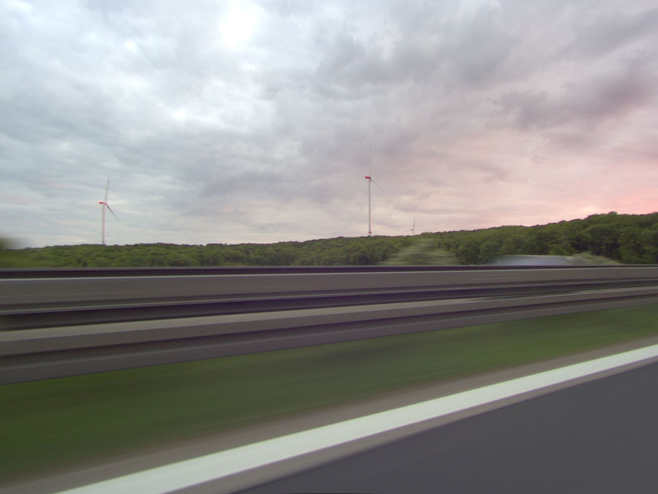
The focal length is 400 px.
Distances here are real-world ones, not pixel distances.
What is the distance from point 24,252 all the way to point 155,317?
18520 millimetres

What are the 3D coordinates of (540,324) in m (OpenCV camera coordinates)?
(3.69, 1.30, 7.02)

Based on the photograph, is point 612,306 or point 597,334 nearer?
point 597,334

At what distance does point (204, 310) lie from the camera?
227 inches

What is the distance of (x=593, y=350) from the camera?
604 centimetres

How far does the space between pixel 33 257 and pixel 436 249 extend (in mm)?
23914

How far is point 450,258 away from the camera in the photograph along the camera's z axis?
3038 centimetres

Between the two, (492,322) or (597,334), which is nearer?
(492,322)

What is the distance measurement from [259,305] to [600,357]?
4.93m

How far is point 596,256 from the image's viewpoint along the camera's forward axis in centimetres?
4338

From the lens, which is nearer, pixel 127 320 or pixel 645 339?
pixel 127 320

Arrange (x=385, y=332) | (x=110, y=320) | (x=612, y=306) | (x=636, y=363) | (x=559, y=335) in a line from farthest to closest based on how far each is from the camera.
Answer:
(x=612, y=306)
(x=559, y=335)
(x=636, y=363)
(x=110, y=320)
(x=385, y=332)

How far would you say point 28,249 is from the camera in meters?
19.4

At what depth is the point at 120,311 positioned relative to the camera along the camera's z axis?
5207 millimetres

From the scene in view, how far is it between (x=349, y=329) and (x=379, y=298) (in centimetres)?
277

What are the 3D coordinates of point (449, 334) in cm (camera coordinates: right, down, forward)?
(183, 127, 616)

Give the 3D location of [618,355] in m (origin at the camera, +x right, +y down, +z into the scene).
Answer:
(4.21, 1.51, 5.84)

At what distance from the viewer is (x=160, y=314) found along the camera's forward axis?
5433 mm

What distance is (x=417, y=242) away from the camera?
101 ft

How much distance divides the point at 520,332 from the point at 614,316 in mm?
3054

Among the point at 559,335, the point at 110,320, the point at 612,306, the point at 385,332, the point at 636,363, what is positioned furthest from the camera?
the point at 612,306

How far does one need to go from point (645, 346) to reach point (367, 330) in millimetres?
5058

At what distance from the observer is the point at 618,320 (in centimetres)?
843
